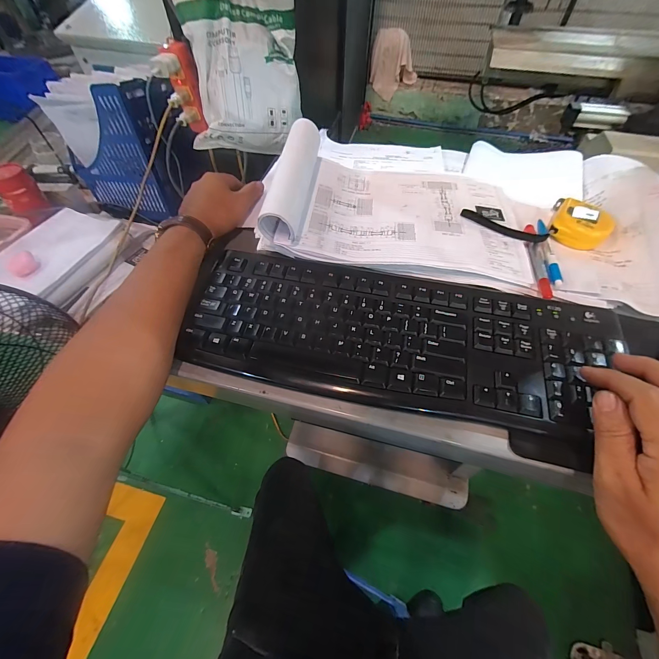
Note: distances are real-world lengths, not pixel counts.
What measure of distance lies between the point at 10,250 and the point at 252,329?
34.78 inches

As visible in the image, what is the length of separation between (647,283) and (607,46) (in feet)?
7.697

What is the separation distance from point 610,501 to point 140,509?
57.66 inches

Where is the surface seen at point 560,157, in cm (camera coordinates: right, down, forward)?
(36.8, -27.5, 49.1)

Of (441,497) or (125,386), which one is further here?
(441,497)

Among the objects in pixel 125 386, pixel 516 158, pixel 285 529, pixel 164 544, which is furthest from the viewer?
pixel 164 544

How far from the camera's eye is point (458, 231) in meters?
0.373

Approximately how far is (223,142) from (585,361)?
684 millimetres

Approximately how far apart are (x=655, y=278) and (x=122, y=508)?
1.591 meters

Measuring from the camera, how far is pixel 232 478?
4.001ft

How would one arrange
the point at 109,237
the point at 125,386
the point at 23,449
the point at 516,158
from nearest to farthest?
the point at 23,449
the point at 125,386
the point at 516,158
the point at 109,237

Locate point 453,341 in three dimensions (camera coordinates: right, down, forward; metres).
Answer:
(0.122, 0.012, 0.304)

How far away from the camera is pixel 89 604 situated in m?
1.024

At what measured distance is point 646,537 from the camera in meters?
0.205

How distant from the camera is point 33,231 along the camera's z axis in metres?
0.818

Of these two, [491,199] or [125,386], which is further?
[491,199]

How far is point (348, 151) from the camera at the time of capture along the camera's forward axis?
511 mm

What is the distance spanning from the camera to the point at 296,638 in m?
0.459

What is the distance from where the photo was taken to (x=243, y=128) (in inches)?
23.33

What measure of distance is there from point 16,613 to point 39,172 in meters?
1.144

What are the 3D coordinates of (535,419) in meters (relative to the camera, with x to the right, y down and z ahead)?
(0.178, 0.078, 0.266)

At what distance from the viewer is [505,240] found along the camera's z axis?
14.78 inches

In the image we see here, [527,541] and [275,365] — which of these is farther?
[527,541]
